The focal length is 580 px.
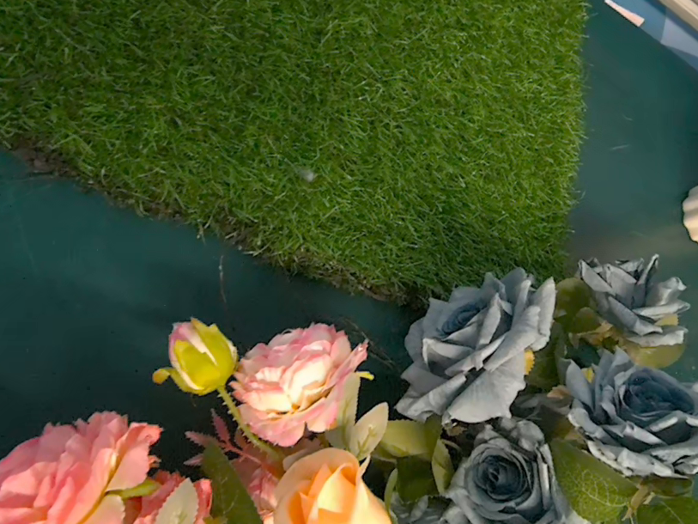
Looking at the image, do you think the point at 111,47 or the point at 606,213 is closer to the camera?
the point at 111,47

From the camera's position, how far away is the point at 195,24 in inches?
13.37

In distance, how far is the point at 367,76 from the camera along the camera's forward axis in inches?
14.64

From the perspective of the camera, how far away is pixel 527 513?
0.927 feet

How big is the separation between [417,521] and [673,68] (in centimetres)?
45.8

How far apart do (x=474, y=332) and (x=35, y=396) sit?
0.671 feet

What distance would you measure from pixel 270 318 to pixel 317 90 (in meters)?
0.130

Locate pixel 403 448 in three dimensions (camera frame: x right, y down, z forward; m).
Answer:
(0.033, 0.095, 0.323)

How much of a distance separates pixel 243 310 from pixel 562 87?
292 millimetres

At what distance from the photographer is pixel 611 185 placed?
0.454m

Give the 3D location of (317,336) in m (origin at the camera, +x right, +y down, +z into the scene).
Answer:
(-0.012, 0.032, 0.282)

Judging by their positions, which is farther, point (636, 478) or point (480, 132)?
point (480, 132)

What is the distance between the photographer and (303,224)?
0.346 m

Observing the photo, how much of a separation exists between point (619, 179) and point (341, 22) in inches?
10.39

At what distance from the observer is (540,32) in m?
0.435

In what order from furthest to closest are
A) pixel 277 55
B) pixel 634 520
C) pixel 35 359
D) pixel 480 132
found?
pixel 480 132 > pixel 277 55 > pixel 35 359 > pixel 634 520

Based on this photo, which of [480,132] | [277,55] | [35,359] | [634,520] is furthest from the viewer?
[480,132]

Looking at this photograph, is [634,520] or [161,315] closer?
[634,520]

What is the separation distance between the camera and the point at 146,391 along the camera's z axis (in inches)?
12.36

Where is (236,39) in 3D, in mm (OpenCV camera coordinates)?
(-63, -121, 346)

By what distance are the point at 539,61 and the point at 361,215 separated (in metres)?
0.200

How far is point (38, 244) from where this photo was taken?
308mm

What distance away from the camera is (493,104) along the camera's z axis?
405mm
